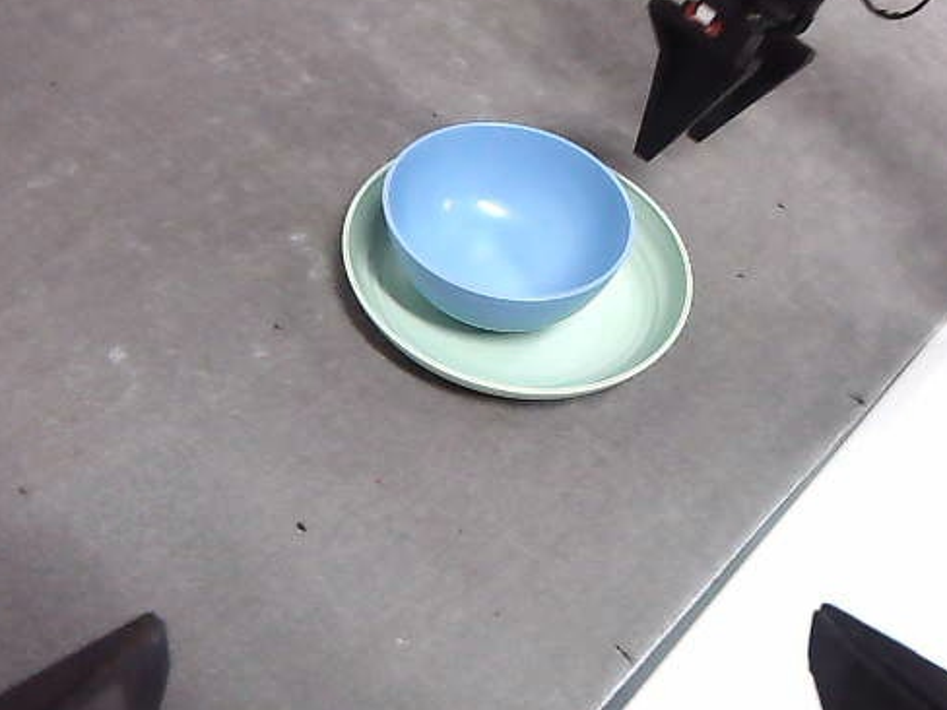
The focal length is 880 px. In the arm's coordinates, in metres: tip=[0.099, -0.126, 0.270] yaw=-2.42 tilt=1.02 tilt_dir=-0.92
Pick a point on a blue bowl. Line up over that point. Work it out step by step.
Blue bowl: at (509, 222)
Going straight down, the gripper lands: below the image
Error right in the image ~ 0.034 m
Error up in the image ~ 0.366 m
Image right, in the arm's axes = (cos(yaw), sin(yaw)) = (cos(-2.42), sin(-2.42)) = (-0.751, -0.661)
Image up, in the arm's axes = (-sin(yaw), cos(yaw)) = (0.661, -0.751)
Move = error right * image right + error up * image up = 0.034 * (-0.751, -0.661) + 0.366 * (0.661, -0.751) = (0.216, -0.297) m
New position = tip + move = (0.099, -0.126) + (0.216, -0.297) = (0.315, -0.423) m
Length of the move = sqrt(0.216**2 + (-0.297)**2) = 0.367 m
Lined up already (within 0.02 m)? 0.367 >= 0.02, so no
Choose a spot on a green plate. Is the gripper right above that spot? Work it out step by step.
Green plate: at (625, 328)
Going straight down, the gripper lands: below the image
Error right in the image ~ 0.103 m
Error up in the image ~ 0.301 m
Image right, in the arm's axes = (cos(yaw), sin(yaw)) = (cos(-2.42), sin(-2.42)) = (-0.751, -0.661)
Image up, in the arm's axes = (-sin(yaw), cos(yaw)) = (0.661, -0.751)
Move = error right * image right + error up * image up = 0.103 * (-0.751, -0.661) + 0.301 * (0.661, -0.751) = (0.122, -0.294) m
New position = tip + move = (0.099, -0.126) + (0.122, -0.294) = (0.221, -0.420) m
Length of the move = sqrt(0.122**2 + (-0.294)**2) = 0.318 m
Lined up (within 0.02 m)? 0.318 >= 0.02, so no
